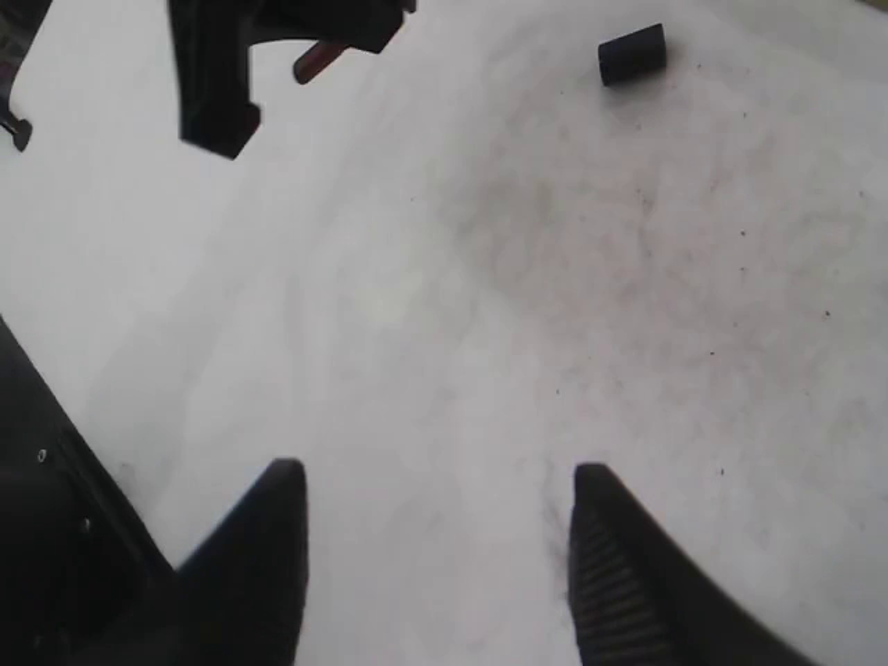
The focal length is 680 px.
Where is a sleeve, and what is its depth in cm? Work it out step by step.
Pixel: (633, 53)
Edges: (626, 35), (641, 80)
Apparent size = sqrt((641 - 626)**2 + (80 - 35)**2) = 47 px
True size ~ 2.2 cm
Distance = focal length * true size / apparent size = 680 * 2.2 / 47 = 31.8 cm
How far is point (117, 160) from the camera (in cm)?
50.3
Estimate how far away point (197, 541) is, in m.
0.407
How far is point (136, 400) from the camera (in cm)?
44.9
